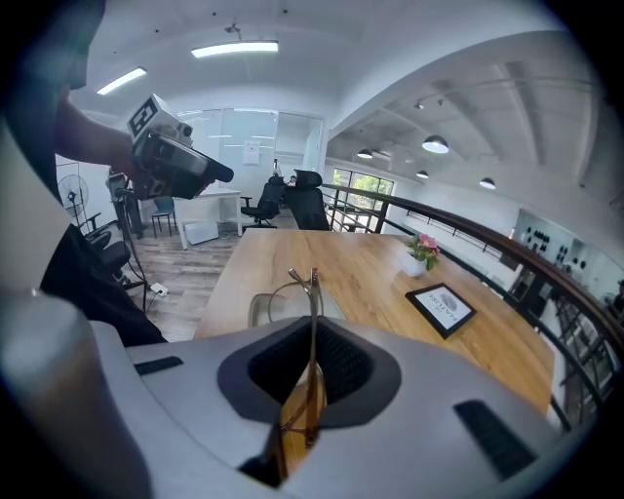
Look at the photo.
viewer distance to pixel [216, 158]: 2.39 meters
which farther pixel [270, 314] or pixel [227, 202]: Pixel [227, 202]
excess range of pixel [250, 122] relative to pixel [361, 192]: 0.59 meters
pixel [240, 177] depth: 2.67 meters
